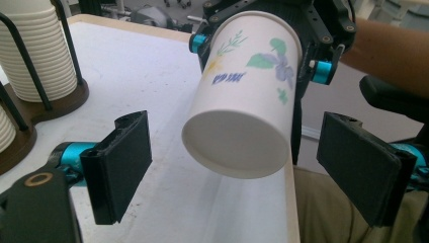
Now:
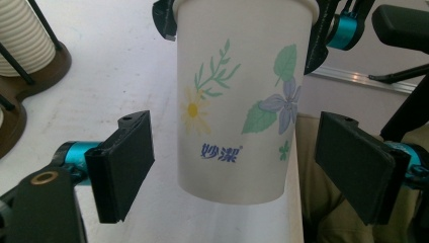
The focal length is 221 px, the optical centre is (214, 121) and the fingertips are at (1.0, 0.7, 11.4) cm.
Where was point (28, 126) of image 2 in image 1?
[36, 147]
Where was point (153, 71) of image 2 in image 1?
[162, 110]
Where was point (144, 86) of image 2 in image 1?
[152, 123]
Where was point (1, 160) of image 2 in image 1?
[1, 177]
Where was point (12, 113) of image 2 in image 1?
[24, 134]
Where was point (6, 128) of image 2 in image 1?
[15, 146]
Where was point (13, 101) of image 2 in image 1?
[28, 122]
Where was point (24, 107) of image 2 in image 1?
[36, 130]
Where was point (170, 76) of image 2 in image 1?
[178, 116]
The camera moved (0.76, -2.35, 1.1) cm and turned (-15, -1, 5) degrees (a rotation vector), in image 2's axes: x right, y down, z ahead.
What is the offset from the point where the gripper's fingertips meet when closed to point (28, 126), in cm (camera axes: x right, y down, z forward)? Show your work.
Match in image 1: (36, 147)
Lens distortion: small
Without the rotation = (36, 147) rotated by (15, 1, -5) degrees = (44, 104)
Shift in y = 104 - 126 = -22 px
Pixels from centre = 104 - 121 = -17 px
Depth = (focal length * move down - pixels from centre * move ahead) / shift = (221 * (-2.35) - (-17) * 1.1) / (-22) = (-519.35 - (-18.7)) / (-22) = -500.65 / (-22) = 22.8 cm
Right of the camera: about -19.5 cm
Down from the camera: about 0.5 cm
From the fingertips = (right, down, depth) - fingertips = (-19.5, 0.5, 22.8) - (1.0, 0.7, 11.4) = (-20.5, -0.2, 11.4) cm
Would closing now pinch that exact spot? no
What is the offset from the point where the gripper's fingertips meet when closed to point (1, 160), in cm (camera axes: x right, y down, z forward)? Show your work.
Match in image 1: (1, 177)
Lens distortion: small
Without the rotation = (1, 177) rotated by (15, 1, -5) degrees = (19, 135)
Shift in y = 135 - 160 = -25 px
Pixels from centre = 135 - 121 = 14 px
Depth = (focal length * move down - pixels from centre * move ahead) / shift = (221 * (-2.35) - 14 * 1.1) / (-25) = (-519.35 - 15.4) / (-25) = -534.75 / (-25) = 21.4 cm
Right of the camera: about -20.9 cm
Down from the camera: about 3.8 cm
From the fingertips = (right, down, depth) - fingertips = (-20.9, 3.8, 21.4) - (1.0, 0.7, 11.4) = (-21.9, 3.1, 10.0) cm
Would closing now pinch that exact spot? no
